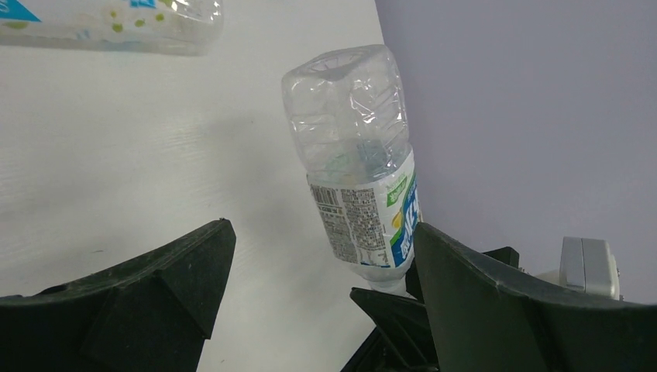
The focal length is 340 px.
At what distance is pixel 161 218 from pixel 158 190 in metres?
0.026

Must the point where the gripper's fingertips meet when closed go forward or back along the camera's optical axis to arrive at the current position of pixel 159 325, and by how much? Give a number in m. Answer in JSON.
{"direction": "back", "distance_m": 0.061}

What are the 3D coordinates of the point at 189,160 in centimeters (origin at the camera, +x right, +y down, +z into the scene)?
(-14.6, -3.0, 34.1)

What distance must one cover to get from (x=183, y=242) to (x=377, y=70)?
14.6 centimetres

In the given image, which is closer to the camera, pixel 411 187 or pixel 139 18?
pixel 411 187

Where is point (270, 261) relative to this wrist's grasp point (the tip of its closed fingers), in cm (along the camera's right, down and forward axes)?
(-7.2, 7.1, 26.2)

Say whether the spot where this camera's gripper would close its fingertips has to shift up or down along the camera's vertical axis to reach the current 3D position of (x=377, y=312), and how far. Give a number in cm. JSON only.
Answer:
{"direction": "down", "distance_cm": 8.4}

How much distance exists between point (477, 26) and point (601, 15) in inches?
7.13

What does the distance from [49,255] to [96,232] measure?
0.033 metres

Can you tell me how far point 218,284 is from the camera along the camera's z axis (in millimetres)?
132

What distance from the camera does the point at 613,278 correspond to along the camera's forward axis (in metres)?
0.188

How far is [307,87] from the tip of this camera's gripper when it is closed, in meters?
0.088

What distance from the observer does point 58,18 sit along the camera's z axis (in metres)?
0.227

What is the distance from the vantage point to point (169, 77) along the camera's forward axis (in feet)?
1.088

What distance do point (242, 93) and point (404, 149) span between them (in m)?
0.261

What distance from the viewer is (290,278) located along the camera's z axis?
0.436m

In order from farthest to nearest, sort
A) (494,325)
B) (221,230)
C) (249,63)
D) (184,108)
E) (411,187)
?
(249,63) > (184,108) > (411,187) > (221,230) > (494,325)

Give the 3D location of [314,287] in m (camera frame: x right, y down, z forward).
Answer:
(-0.027, 0.136, 0.469)

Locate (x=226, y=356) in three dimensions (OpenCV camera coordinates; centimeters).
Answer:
(-11.3, 17.7, 35.5)

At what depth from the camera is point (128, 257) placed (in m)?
0.290

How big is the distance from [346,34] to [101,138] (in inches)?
17.30

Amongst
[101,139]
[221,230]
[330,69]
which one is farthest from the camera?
[101,139]

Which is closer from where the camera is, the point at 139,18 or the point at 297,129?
the point at 297,129

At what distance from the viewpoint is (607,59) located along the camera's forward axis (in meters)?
0.523

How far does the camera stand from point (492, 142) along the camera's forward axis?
66.0 centimetres

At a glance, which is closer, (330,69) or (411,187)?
(330,69)

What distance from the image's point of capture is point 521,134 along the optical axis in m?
0.627
